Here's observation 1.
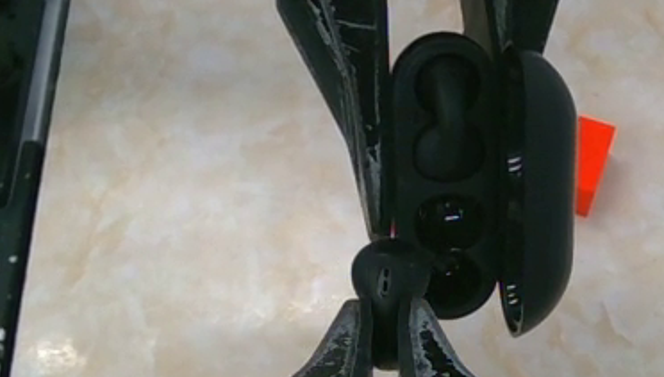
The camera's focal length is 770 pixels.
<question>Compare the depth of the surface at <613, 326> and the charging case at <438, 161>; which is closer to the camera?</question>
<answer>The charging case at <438, 161></answer>
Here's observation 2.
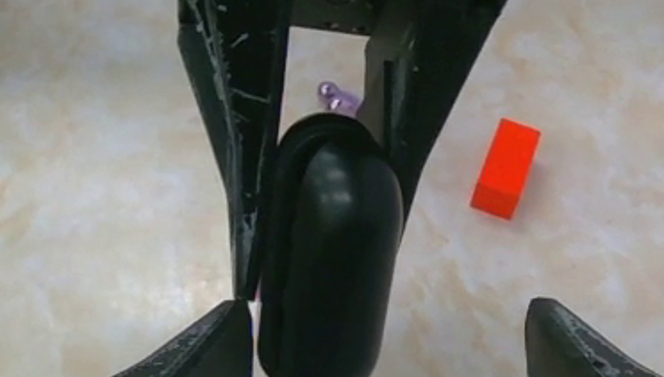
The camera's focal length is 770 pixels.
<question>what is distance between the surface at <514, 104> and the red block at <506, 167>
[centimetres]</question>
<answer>7.3 cm</answer>
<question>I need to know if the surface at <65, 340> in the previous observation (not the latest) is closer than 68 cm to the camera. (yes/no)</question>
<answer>Yes</answer>
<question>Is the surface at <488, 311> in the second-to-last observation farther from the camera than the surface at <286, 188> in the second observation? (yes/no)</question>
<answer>Yes</answer>
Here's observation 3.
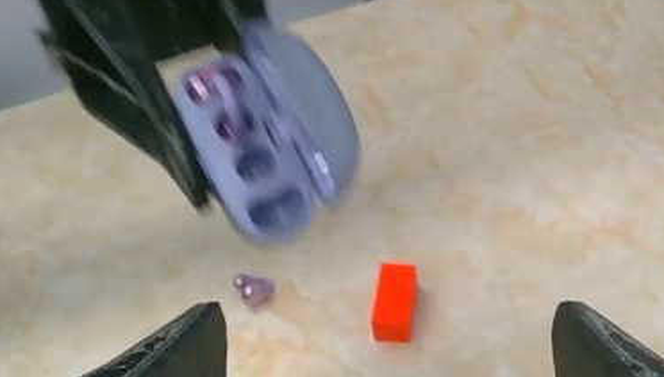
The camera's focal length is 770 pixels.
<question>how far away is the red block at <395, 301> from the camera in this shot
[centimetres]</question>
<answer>51.9 cm</answer>
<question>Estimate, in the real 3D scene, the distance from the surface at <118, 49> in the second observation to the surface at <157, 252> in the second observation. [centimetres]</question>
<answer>14.5 cm</answer>
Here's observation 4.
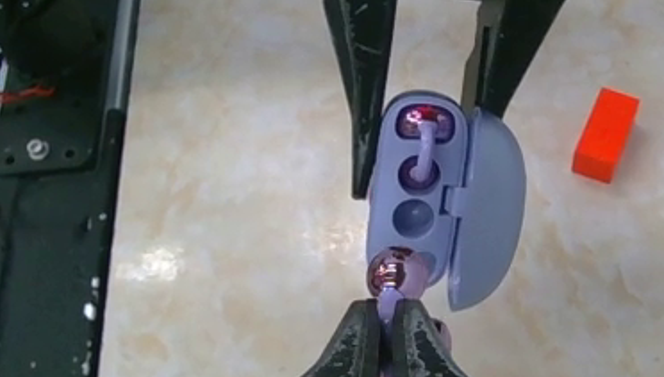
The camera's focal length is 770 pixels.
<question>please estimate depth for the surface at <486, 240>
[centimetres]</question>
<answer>22.4 cm</answer>
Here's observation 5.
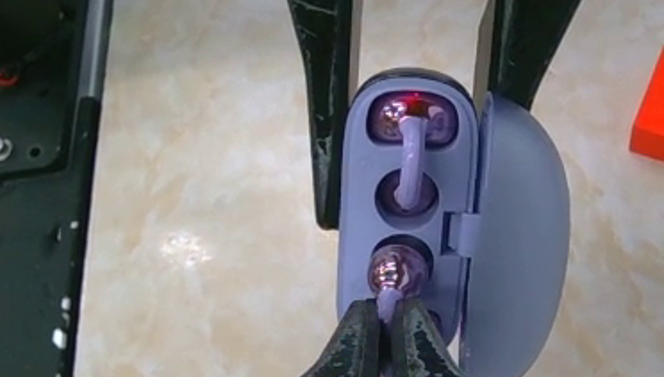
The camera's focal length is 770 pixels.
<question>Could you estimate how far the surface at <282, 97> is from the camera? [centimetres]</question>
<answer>44.0 cm</answer>
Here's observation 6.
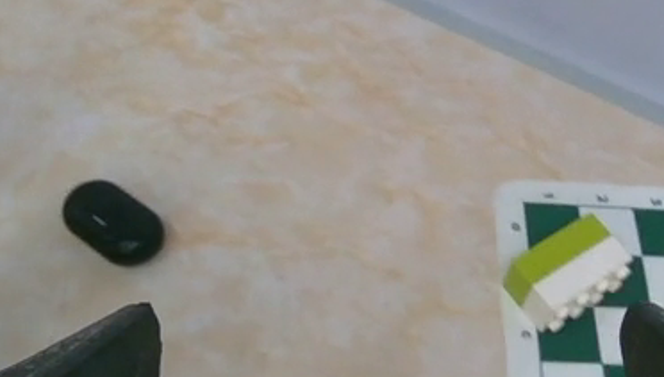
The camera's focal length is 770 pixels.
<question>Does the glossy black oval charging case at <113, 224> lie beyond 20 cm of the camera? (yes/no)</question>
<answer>Yes</answer>
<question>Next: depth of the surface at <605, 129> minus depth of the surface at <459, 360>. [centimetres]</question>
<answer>9.6 cm</answer>
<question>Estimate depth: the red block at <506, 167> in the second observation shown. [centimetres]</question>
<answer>42.2 cm</answer>
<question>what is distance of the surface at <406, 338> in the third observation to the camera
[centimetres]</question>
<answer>52.1 cm</answer>
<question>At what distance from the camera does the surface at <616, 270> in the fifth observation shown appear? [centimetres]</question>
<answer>35.0 cm</answer>
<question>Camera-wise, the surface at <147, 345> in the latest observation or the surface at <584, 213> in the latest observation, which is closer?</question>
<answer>The surface at <147, 345> in the latest observation</answer>
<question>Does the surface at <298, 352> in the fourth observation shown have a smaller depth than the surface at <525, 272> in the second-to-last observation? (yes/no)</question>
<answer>No</answer>
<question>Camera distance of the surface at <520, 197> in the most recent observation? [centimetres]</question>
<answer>50.6 cm</answer>
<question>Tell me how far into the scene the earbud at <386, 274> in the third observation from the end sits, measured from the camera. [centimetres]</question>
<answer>15.4 cm</answer>
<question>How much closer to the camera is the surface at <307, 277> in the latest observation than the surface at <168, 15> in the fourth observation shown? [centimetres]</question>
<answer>10.8 cm</answer>
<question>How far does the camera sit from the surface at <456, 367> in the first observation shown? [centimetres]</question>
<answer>10.5 cm</answer>
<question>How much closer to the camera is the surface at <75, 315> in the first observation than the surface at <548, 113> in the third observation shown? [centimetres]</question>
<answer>23.9 cm</answer>
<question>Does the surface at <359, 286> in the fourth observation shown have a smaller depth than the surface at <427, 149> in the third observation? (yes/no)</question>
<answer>Yes</answer>
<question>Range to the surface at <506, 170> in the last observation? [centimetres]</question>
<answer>51.9 cm</answer>
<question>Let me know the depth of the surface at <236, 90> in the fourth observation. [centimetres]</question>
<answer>53.9 cm</answer>
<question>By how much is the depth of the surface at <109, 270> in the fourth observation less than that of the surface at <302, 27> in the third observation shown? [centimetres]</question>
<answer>29.6 cm</answer>
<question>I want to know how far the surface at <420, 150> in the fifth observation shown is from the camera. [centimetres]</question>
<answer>14.8 cm</answer>
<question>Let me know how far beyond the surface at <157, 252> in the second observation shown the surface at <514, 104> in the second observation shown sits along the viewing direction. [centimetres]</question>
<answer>6.5 cm</answer>
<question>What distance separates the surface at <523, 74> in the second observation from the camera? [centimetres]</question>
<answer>49.3 cm</answer>
